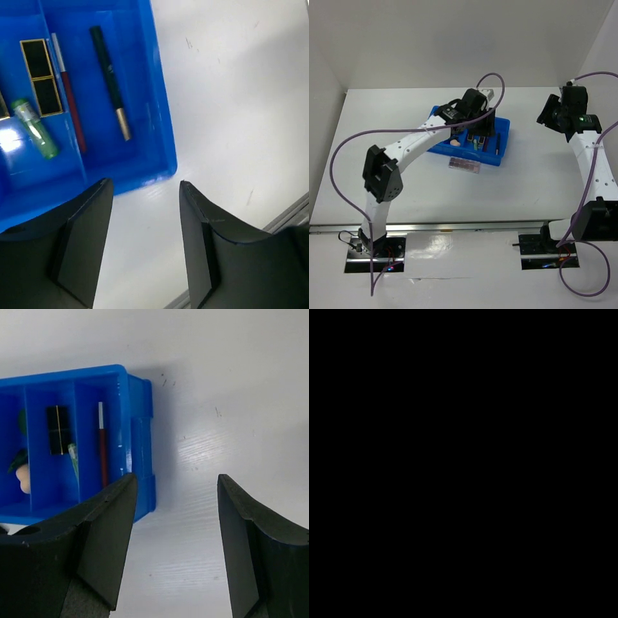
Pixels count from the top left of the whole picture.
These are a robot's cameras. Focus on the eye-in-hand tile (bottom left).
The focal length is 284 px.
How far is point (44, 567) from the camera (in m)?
0.06
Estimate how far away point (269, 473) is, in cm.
35.8
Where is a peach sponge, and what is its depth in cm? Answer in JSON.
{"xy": [21, 478], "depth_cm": 43.1}
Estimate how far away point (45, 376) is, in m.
0.35
